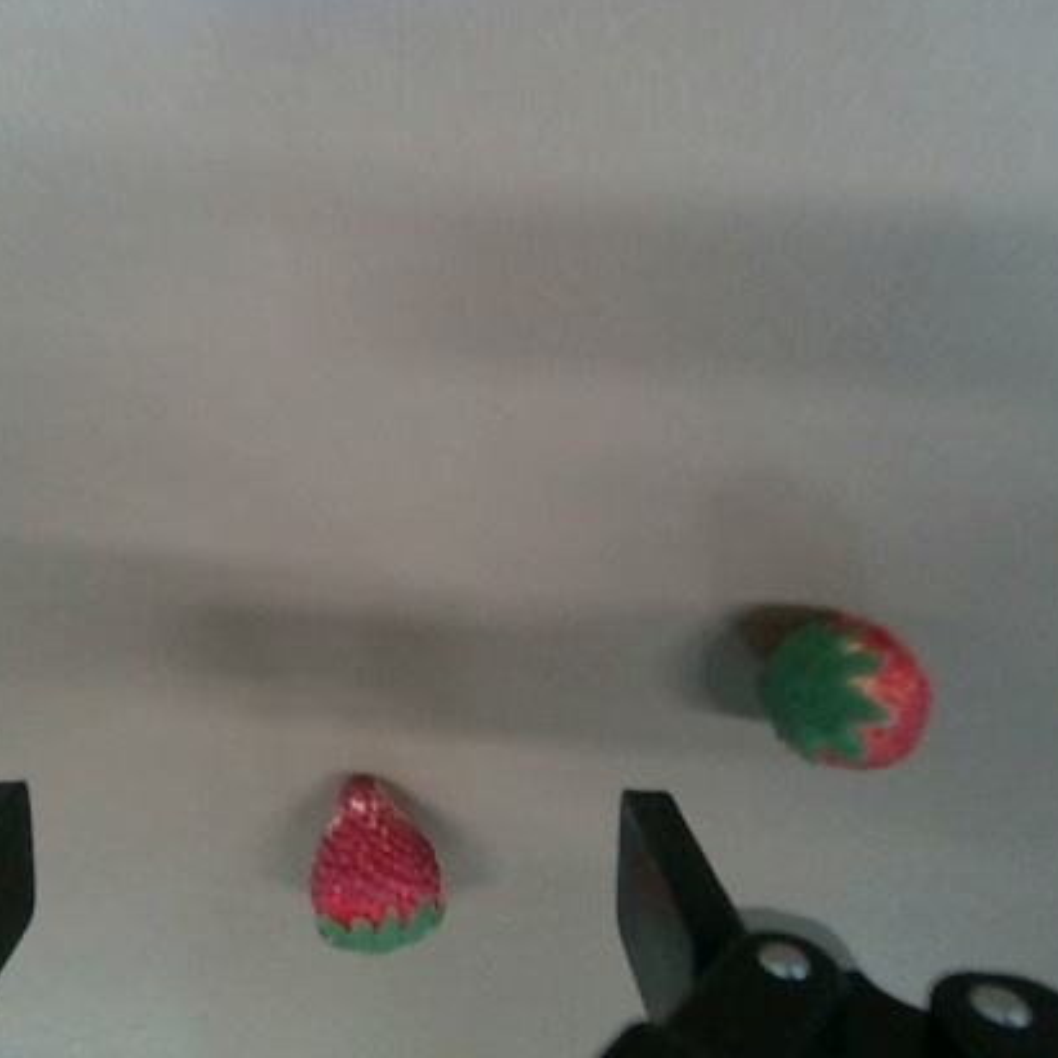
Query: How much is the width of the strawberry at pixel (379, 897)? [millimeters]
Result: 28 mm
